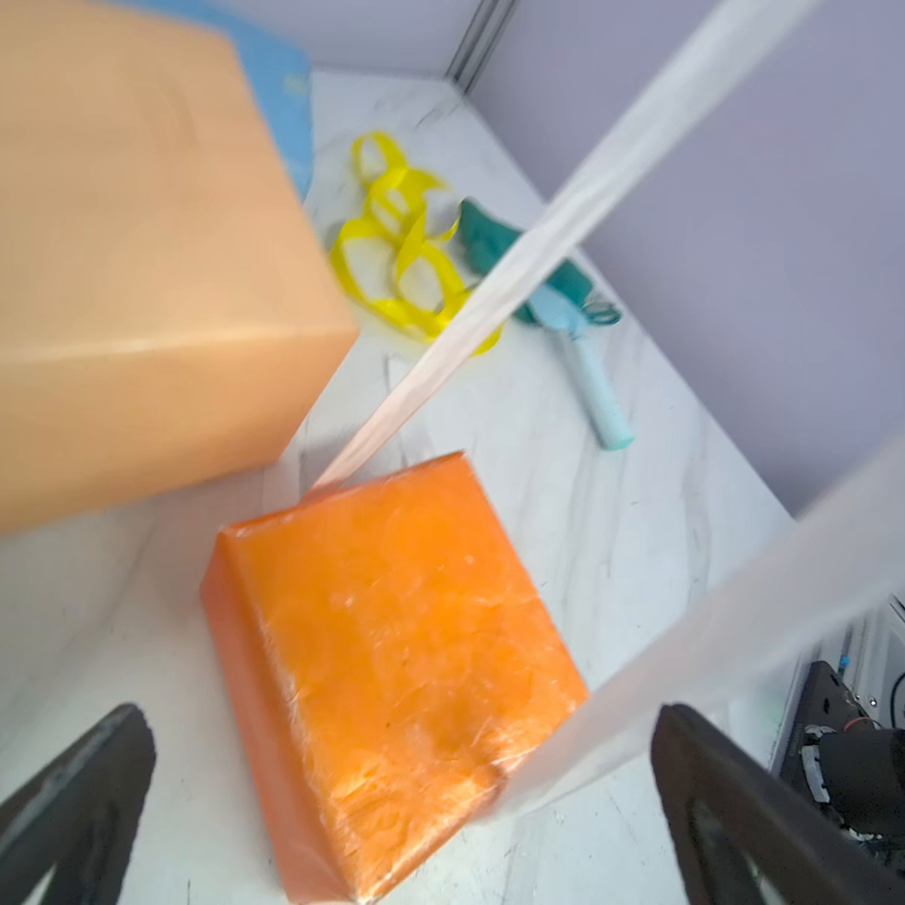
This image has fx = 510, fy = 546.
**What direction should the gripper shift laterally to get closer to the pale blue trowel?**
Right.

**If the gripper moves 4 centimeters forward, will its fingertips undershoot the orange box at [403, 676]?**
Yep.

**relative to the pale blue trowel, is the orange box at [403, 676] left or right in the picture?**
Left.

**Would the gripper fingertips overshoot the pale blue trowel given a forward move of 20 centimeters?**
Nope.

**What vertical direction in the picture is the orange box at [403, 676] from the pale blue trowel, up or down?**
Down.

